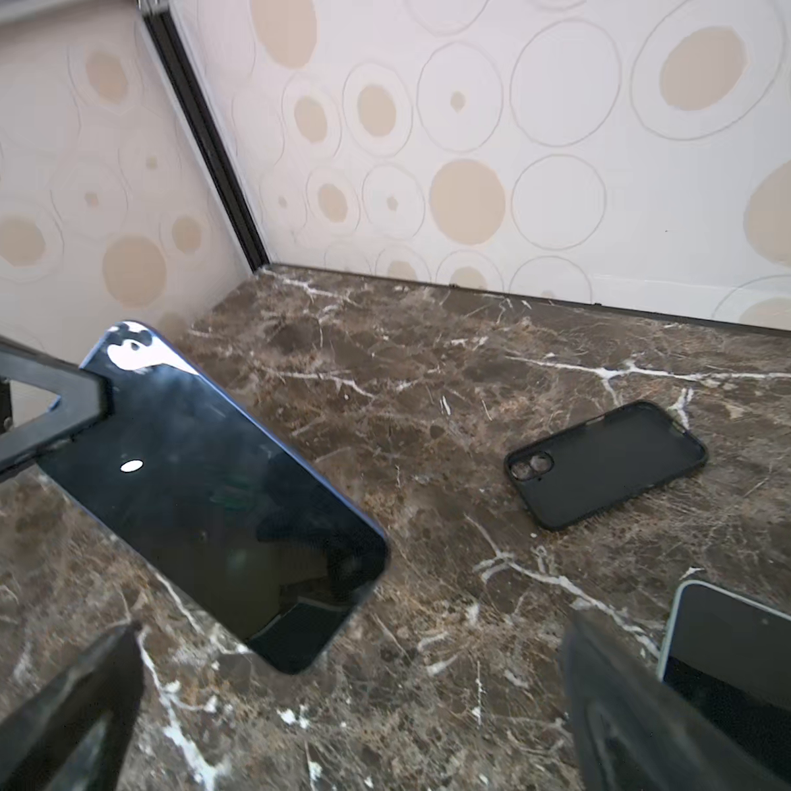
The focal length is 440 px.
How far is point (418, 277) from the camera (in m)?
0.684
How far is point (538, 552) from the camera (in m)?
0.342
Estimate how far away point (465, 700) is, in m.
0.290
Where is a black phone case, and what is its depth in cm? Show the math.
Pixel: (538, 496)
Edges: (521, 496), (683, 427)
Size in pixels = sqrt((683 - 521)^2 + (496 - 427)^2) = 176 px
Real size: about 15.1 cm
Depth = focal length * real size / size in pixels = 440 * 15.1 / 176 = 37.8 cm
